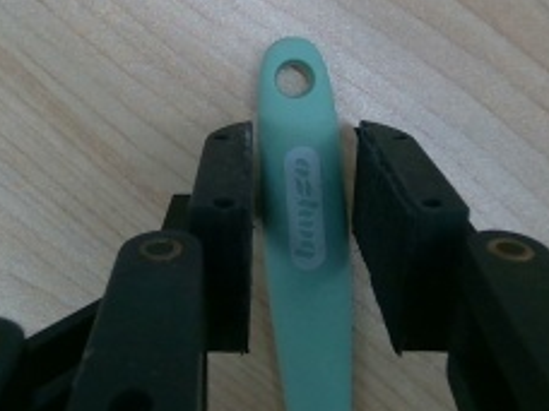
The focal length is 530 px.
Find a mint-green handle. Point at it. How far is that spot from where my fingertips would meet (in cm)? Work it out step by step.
Where the fingertips would meet: at (303, 162), depth ≈ 11.2 cm
Mint-green handle: at (299, 135), depth ≈ 9.3 cm
Ahead = object depth - fingertip depth = 9.3 - 11.2 = -1.9 cm
Right of the fingertips ≈ -0.2 cm
Down from the fingertips ≈ -0.6 cm
Distance = √(ahead² + right² + down²) = √((-1.9)² + (-0.2)² + (-0.6)²) = 2.0 cm
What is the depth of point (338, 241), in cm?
9.6
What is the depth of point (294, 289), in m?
0.11
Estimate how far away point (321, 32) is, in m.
0.11
